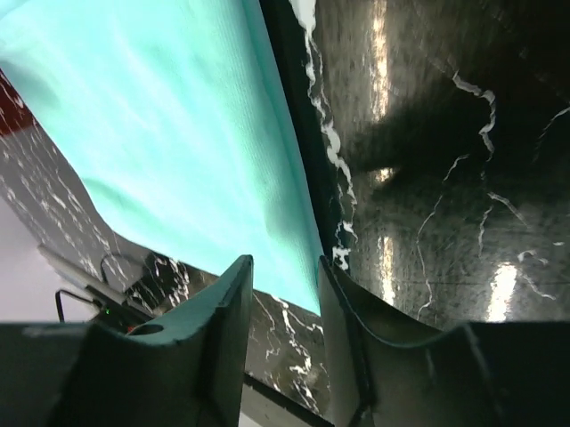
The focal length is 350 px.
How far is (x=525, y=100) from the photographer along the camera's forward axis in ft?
0.31

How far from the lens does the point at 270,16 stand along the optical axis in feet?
0.41

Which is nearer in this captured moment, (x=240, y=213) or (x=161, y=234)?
(x=240, y=213)

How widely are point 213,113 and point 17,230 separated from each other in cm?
79.6

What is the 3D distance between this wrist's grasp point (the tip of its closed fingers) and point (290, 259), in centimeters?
2.6

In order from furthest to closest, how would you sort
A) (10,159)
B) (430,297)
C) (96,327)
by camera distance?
(10,159) → (430,297) → (96,327)

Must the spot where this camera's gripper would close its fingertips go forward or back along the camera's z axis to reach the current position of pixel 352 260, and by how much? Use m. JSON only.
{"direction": "forward", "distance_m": 0.028}

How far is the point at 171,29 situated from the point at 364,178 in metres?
0.09

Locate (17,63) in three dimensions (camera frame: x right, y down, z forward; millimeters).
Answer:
(-176, -100, 224)

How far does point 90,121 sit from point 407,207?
200mm

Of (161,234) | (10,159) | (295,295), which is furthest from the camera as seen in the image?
(10,159)

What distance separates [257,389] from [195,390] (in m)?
0.40

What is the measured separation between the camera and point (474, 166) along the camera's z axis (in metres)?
0.11

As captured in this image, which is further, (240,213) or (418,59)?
(240,213)

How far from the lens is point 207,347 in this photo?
0.07 m

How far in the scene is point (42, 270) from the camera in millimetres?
784

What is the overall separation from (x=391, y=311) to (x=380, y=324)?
1.1cm

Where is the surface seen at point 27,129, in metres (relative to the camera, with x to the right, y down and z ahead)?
(-0.262, -0.088, 0.346)

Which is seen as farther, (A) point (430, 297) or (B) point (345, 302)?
(A) point (430, 297)

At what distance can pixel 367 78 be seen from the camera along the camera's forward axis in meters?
0.12

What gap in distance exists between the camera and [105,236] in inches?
15.94

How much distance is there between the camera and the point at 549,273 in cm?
12.1

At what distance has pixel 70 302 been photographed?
2.105ft

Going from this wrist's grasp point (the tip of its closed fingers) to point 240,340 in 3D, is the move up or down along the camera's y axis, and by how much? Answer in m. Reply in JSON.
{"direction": "down", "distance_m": 0.021}

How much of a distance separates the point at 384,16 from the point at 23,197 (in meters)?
0.62

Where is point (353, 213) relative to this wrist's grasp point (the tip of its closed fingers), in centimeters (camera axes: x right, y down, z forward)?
(3.1, -2.1, 0.9)

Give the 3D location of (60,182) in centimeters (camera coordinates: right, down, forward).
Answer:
(-25.5, -3.9, 38.6)
